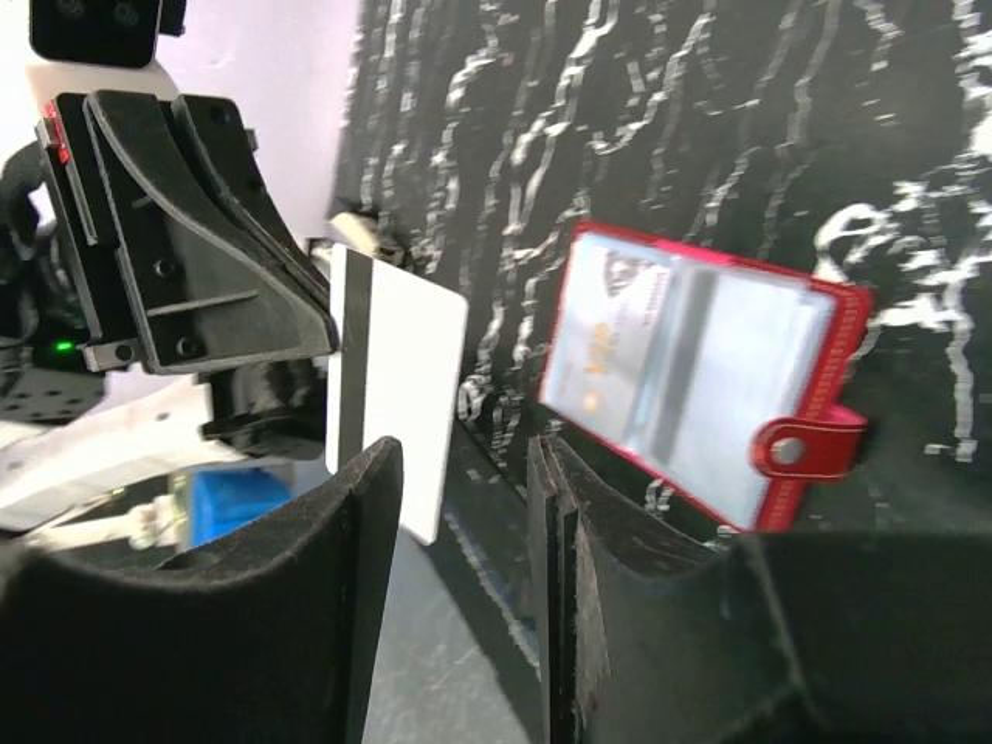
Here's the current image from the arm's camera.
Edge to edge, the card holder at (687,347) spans 9.9 centimetres.
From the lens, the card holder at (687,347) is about 25.8 centimetres away.
